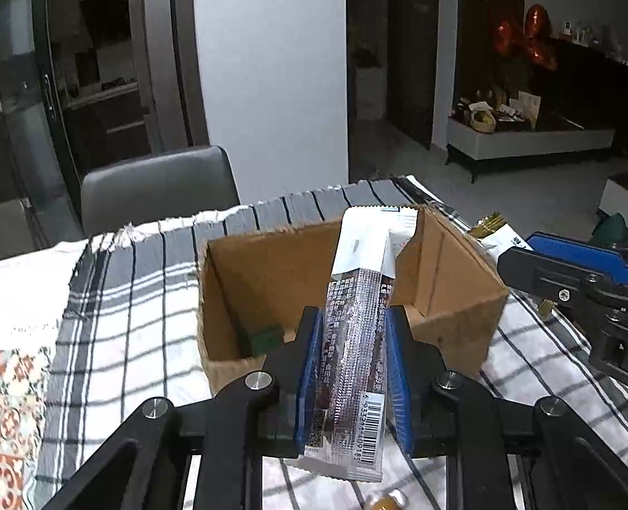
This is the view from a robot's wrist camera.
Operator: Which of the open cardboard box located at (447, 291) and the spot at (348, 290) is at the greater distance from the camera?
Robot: the open cardboard box located at (447, 291)
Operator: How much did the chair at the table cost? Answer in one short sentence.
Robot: I can't tell the chair's price from the photo.
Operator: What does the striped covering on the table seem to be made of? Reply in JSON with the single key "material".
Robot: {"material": "fabric"}
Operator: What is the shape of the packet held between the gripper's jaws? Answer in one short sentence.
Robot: It is a long, narrow rectangle.
